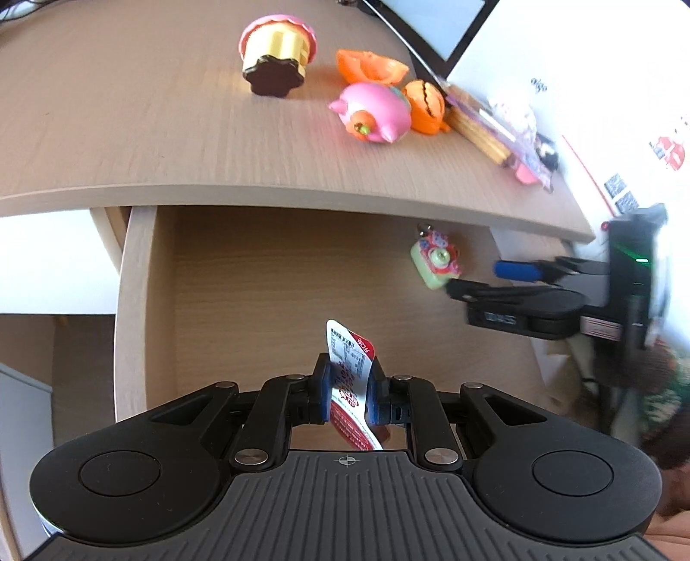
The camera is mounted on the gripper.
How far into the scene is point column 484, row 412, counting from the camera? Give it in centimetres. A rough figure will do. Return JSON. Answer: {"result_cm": 7}
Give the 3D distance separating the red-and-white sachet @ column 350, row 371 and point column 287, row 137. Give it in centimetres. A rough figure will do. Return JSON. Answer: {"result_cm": 14}
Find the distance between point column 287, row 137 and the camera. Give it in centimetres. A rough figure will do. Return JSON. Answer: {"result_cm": 17}
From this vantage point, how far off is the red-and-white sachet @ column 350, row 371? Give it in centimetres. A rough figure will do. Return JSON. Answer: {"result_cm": 12}
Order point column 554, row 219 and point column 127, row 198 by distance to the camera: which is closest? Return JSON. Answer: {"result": "point column 127, row 198"}
